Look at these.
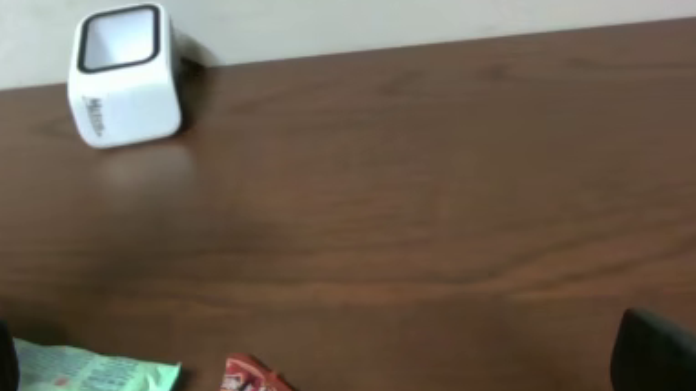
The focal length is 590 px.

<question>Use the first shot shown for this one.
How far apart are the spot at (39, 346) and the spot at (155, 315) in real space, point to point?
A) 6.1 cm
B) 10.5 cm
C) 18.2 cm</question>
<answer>A</answer>
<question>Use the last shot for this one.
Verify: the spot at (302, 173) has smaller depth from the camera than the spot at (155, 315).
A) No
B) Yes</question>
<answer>A</answer>
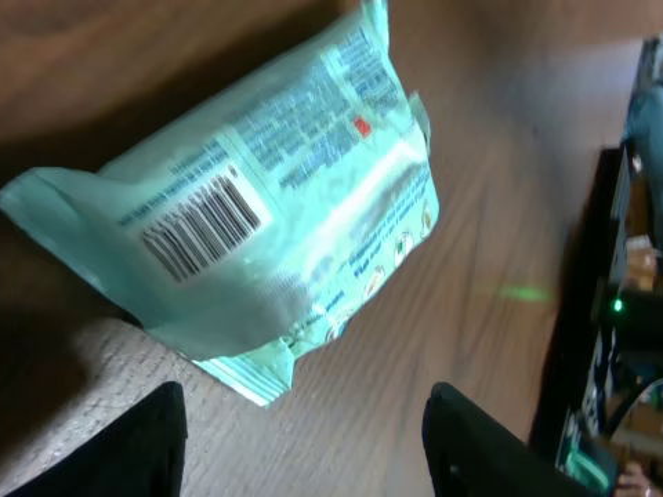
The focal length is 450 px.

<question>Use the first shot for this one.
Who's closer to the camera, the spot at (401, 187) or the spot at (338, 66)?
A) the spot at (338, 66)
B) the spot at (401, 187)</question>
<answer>B</answer>
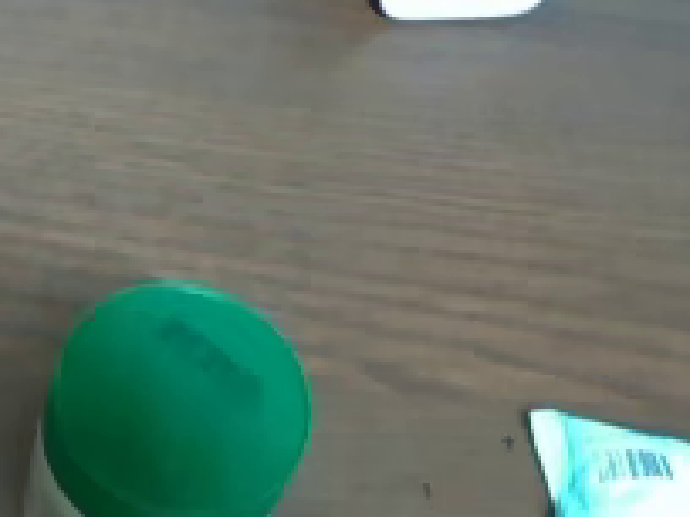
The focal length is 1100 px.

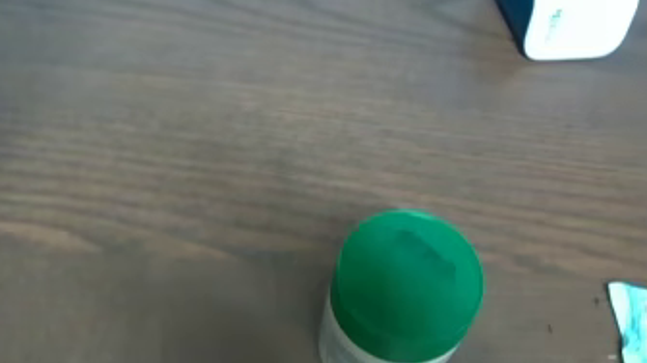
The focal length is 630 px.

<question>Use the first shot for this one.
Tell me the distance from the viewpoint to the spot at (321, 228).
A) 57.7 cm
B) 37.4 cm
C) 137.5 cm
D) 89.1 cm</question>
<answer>B</answer>
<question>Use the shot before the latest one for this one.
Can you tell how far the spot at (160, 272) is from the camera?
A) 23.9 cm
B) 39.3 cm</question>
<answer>B</answer>
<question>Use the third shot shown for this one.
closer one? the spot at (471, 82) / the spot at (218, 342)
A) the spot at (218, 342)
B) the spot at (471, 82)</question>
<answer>A</answer>
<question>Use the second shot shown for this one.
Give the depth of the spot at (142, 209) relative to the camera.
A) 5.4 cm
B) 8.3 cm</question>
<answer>B</answer>
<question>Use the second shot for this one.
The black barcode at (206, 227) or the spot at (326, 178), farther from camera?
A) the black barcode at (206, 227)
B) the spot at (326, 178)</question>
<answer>B</answer>
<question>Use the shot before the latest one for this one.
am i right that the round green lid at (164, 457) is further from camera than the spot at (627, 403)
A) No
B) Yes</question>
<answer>A</answer>
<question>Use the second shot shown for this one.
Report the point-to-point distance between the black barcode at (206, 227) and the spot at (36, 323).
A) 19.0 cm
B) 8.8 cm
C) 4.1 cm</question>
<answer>C</answer>
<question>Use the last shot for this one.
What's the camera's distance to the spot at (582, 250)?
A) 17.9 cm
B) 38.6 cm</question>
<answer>B</answer>
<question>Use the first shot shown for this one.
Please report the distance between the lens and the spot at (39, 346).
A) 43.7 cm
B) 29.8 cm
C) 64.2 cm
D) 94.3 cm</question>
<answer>B</answer>
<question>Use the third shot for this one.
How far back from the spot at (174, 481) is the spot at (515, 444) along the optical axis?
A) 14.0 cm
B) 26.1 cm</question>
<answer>A</answer>
